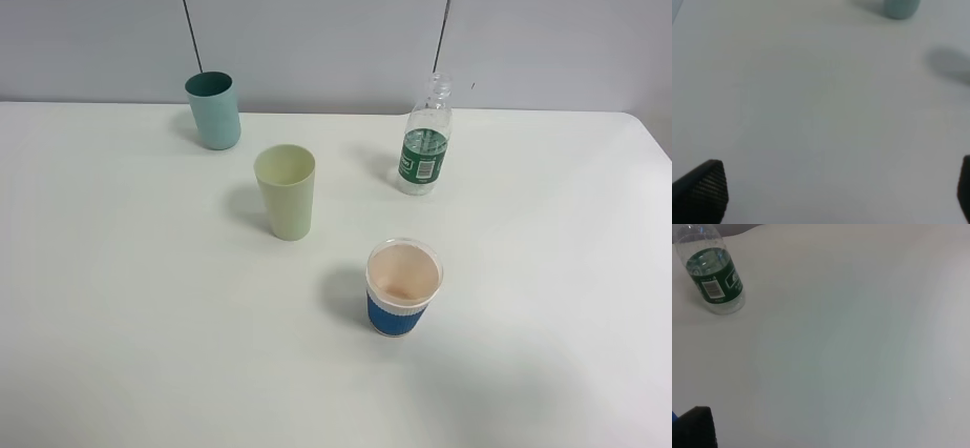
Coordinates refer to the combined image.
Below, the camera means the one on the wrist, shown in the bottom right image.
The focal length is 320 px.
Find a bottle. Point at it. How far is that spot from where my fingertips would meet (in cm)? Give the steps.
Where the fingertips would meet: pixel (854, 436), depth ~ 12.0 cm
Bottle: pixel (711, 277), depth ~ 40.5 cm
Forward = object depth - fingertip depth = 40.5 - 12.0 = 28.5 cm
Right of the fingertips ~ -16.7 cm
Down from the fingertips ~ -12.6 cm
Total distance = sqrt(forward**2 + right**2 + down**2) = sqrt(28.5**2 + (-16.7)**2 + (-12.6)**2) = 35.4 cm
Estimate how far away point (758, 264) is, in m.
0.521
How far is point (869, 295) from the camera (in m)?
0.456
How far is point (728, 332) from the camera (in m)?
0.434
